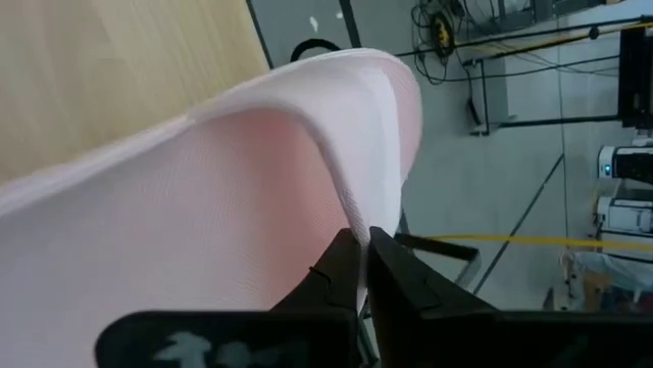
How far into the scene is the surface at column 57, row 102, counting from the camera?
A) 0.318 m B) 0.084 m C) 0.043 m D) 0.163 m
D) 0.163 m
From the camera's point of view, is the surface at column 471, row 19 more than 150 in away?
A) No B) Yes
A) No
